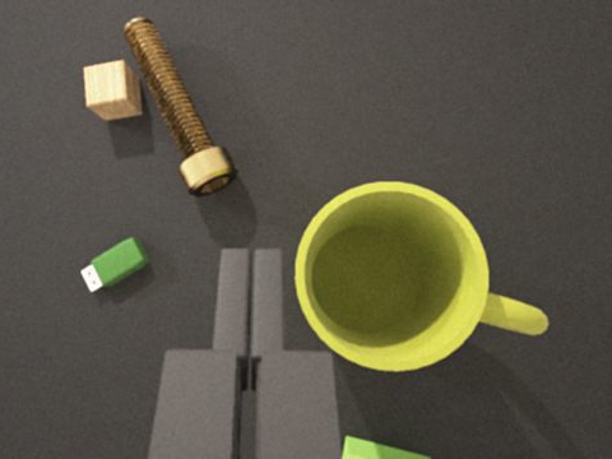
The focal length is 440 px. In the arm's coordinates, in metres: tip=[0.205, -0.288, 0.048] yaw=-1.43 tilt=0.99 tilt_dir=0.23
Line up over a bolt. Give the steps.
Bolt: at (180, 114)
Going straight down, the gripper lands at: (287, 278)
Gap right in the image ≈ -0.060 m
Gap up in the image ≈ 0.092 m
Image right, in the arm's axes = (cos(yaw), sin(yaw)) = (cos(-1.43), sin(-1.43)) = (0.140, -0.990)
Image up, in the arm's axes = (-sin(yaw), cos(yaw)) = (0.990, 0.140)
Move = gap right * image right + gap up * image up = -0.060 * (0.140, -0.990) + 0.092 * (0.990, 0.140) = (0.083, 0.072) m
Target = tip + move = (0.205, -0.288) + (0.083, 0.072) = (0.288, -0.216) m
Distance to move = sqrt(0.083^2 + 0.072^2) = 0.110 m
Lined up before the move (within 0.02 m)? 0.110 >= 0.02, so no
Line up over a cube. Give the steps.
Cube: at (112, 91)
Going straight down, the gripper lands at: (287, 278)
Gap right in the image ≈ -0.102 m
Gap up in the image ≈ 0.107 m
Image right, in the arm's axes = (cos(yaw), sin(yaw)) = (cos(-1.43), sin(-1.43)) = (0.140, -0.990)
Image up, in the arm's axes = (-sin(yaw), cos(yaw)) = (0.990, 0.140)
Move = gap right * image right + gap up * image up = -0.102 * (0.140, -0.990) + 0.107 * (0.990, 0.140) = (0.092, 0.116) m
Target = tip + move = (0.205, -0.288) + (0.092, 0.116) = (0.297, -0.172) m
Distance to move = sqrt(0.092^2 + 0.116^2) = 0.148 m
Lined up before the move (within 0.02 m)? 0.148 >= 0.02, so no
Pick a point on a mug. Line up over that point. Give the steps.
Mug: at (399, 278)
Going straight down, the gripper lands at: (287, 278)
Gap right in the image ≈ 0.063 m
Gap up in the image ≈ 0.001 m
Image right, in the arm's axes = (cos(yaw), sin(yaw)) = (cos(-1.43), sin(-1.43)) = (0.140, -0.990)
Image up, in the arm's axes = (-sin(yaw), cos(yaw)) = (0.990, 0.140)
Move = gap right * image right + gap up * image up = 0.063 * (0.140, -0.990) + 0.001 * (0.990, 0.140) = (0.010, -0.062) m
Target = tip + move = (0.205, -0.288) + (0.010, -0.062) = (0.215, -0.350) m
Distance to move = sqrt(0.010^2 + (-0.062)^2) = 0.063 m
Lined up before the move (within 0.02 m)? 0.063 >= 0.02, so no
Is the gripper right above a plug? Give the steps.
Plug: at (115, 264)
Going straight down, the gripper lands at: (287, 278)
Gap right in the image ≈ -0.101 m
Gap up in the image ≈ 0.007 m
Image right, in the arm's axes = (cos(yaw), sin(yaw)) = (cos(-1.43), sin(-1.43)) = (0.140, -0.990)
Image up, in the arm's axes = (-sin(yaw), cos(yaw)) = (0.990, 0.140)
Move = gap right * image right + gap up * image up = -0.101 * (0.140, -0.990) + 0.007 * (0.990, 0.140) = (-0.007, 0.101) m
Target = tip + move = (0.205, -0.288) + (-0.007, 0.101) = (0.198, -0.187) m
Distance to move = sqrt((-0.007)^2 + 0.101^2) = 0.101 m
Lined up (within 0.02 m)? 0.101 >= 0.02, so no
